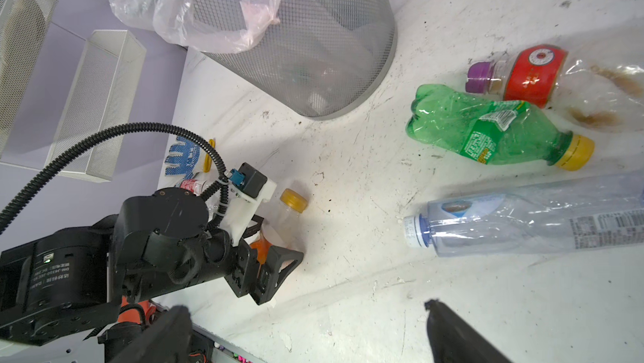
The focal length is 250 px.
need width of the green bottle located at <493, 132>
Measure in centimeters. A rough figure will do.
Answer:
6cm
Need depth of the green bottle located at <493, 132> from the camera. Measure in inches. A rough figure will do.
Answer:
10in
